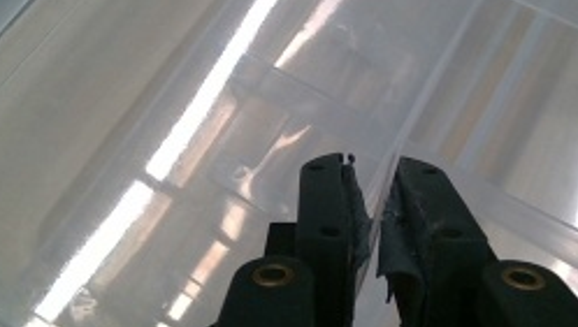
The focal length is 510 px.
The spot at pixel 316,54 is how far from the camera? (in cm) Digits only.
31.4
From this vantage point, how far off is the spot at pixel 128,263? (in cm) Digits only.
28.1
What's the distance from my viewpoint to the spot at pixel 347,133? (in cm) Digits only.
29.2
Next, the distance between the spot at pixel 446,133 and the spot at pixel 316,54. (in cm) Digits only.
9.4
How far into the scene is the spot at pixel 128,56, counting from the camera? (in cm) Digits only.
32.8
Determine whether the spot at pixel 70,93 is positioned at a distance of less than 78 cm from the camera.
yes
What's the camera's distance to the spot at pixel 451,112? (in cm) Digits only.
28.9
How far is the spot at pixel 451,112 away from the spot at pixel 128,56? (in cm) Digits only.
20.3
